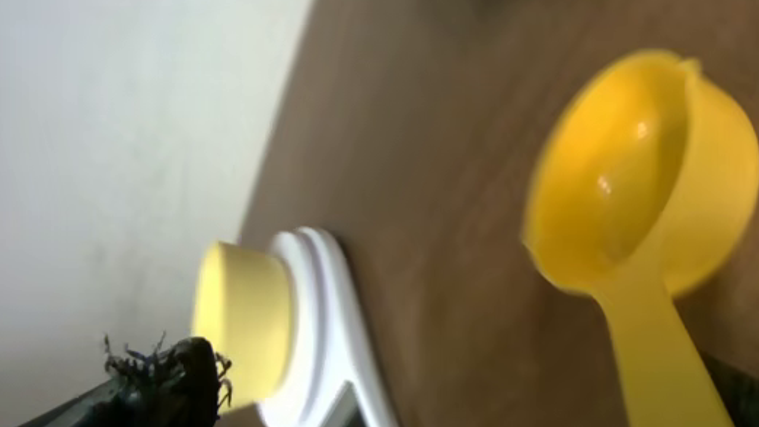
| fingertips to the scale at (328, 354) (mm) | 221 |
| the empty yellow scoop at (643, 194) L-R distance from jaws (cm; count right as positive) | +6 |
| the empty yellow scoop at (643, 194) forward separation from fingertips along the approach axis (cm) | 6 |
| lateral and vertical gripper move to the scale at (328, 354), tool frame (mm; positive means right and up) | [-75, -142] |
